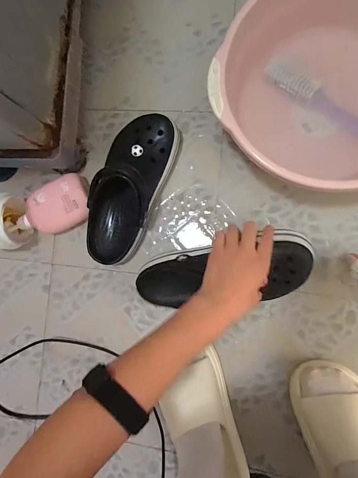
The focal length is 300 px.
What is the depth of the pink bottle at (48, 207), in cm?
54.7
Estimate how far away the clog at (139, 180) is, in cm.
50.7
